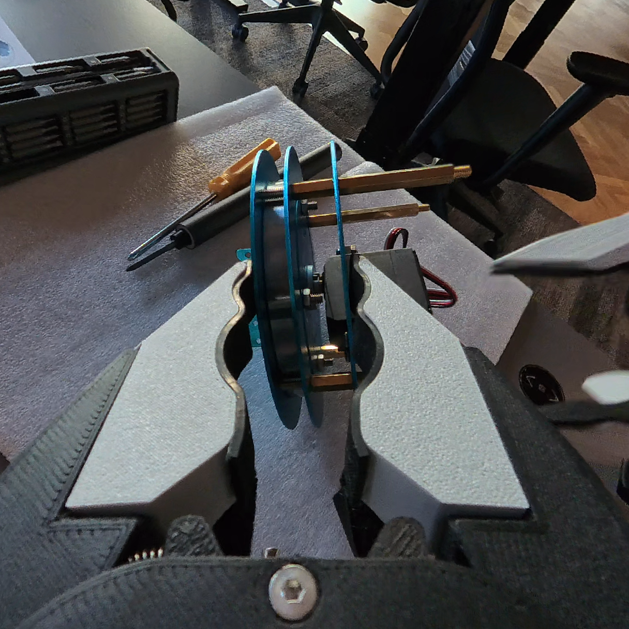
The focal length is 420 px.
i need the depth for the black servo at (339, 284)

13.8cm.

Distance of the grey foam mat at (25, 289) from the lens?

20.3cm.

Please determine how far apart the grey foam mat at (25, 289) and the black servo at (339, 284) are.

16.5cm.

